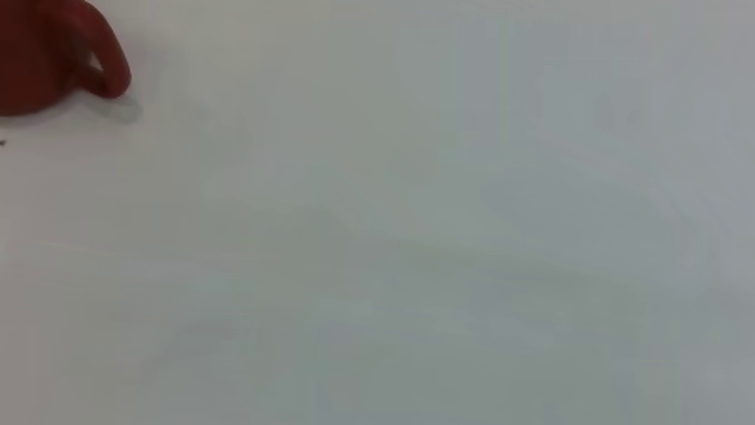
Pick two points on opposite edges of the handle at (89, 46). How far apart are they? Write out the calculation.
True size: about 5.8 cm
Edge pixels: (66, 0), (116, 96)
Apparent size = sqrt((116 - 66)^2 + (96 - 0)^2) = 108 px
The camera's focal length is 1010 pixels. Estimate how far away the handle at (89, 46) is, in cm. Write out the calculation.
Distance = focal length * true size / apparent size = 1010 * 5.8 / 108 = 54.2 cm
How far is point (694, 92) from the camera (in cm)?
61.8
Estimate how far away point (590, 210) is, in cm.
57.3
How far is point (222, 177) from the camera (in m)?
0.572
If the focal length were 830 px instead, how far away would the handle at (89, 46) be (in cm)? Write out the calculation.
Distance = focal length * true size / apparent size = 830 * 5.8 / 108 = 44.6 cm
